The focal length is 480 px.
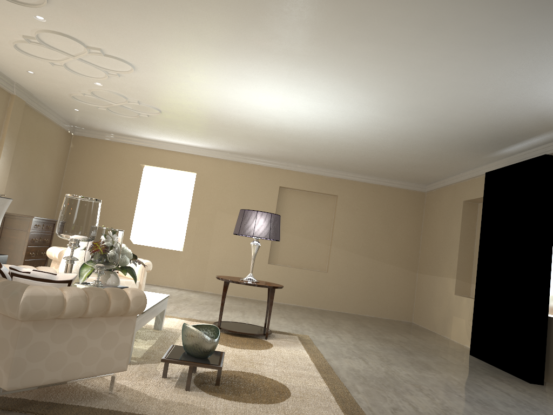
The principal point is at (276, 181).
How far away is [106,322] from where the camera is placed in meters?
2.18

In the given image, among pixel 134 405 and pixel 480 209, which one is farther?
pixel 480 209

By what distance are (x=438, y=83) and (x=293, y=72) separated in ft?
3.96

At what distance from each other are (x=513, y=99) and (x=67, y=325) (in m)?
3.70

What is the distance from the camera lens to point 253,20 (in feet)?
10.9

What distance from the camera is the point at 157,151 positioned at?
818 centimetres

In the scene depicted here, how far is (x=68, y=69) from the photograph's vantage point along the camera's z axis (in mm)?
4965

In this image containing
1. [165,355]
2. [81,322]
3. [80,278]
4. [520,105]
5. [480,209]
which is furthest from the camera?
[480,209]

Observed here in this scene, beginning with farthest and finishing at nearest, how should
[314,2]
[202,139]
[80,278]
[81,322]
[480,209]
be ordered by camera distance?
[202,139] > [480,209] > [80,278] > [314,2] > [81,322]

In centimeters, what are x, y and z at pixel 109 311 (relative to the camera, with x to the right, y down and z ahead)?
(-75, 58, 214)

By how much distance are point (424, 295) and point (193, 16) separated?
609cm

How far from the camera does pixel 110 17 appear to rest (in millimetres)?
3610

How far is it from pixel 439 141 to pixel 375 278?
3.33m

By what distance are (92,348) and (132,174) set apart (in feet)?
20.5

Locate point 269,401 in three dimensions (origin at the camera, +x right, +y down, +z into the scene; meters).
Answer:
(-0.04, 1.21, 2.64)

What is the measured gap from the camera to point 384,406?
9.58 feet

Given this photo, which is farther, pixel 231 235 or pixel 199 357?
pixel 231 235

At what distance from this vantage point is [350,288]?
8.09 meters

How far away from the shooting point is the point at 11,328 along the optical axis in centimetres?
186

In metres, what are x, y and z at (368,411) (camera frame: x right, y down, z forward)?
(0.53, 1.33, 2.77)

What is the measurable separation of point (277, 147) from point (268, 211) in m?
1.42

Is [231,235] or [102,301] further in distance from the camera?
[231,235]

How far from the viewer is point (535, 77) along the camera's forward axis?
3.52 meters
